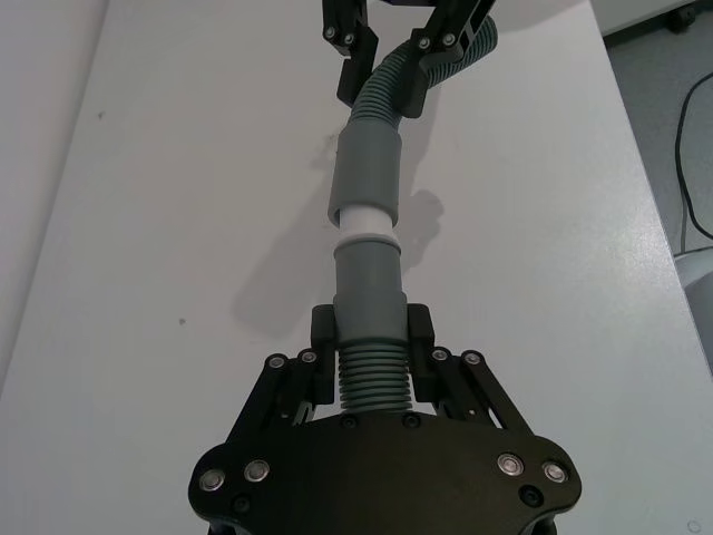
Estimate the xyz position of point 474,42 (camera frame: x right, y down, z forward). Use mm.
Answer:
(52, -100, 192)

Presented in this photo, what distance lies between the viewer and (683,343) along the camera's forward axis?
0.249 metres

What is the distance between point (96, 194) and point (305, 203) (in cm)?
22.3

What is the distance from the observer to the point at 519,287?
290mm

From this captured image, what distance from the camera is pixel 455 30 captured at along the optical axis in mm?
186

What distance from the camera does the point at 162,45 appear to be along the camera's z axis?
1.697ft

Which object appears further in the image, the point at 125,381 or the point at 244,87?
the point at 244,87

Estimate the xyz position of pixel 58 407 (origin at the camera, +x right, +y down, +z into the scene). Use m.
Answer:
(-0.225, 0.104, 0.328)

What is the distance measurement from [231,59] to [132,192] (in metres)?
0.182

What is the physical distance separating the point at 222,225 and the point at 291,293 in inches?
3.83

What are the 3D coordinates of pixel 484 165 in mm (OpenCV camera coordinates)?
(98, -79, 333)

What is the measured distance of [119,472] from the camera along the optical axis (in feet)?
0.970

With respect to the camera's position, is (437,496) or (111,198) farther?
(111,198)

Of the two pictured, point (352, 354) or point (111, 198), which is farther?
point (111, 198)

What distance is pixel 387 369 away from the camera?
0.515ft

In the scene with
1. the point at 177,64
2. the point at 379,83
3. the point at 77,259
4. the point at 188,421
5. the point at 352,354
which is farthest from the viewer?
the point at 177,64

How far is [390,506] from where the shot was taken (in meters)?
0.099

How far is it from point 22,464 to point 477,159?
0.404m

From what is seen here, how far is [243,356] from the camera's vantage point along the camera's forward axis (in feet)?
1.034

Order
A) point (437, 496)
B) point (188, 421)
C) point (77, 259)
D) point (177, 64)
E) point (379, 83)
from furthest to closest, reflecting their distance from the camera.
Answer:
point (177, 64) → point (77, 259) → point (188, 421) → point (379, 83) → point (437, 496)

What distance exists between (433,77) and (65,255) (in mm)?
371

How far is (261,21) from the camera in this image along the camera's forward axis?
0.491m

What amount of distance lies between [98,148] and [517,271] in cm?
43.4
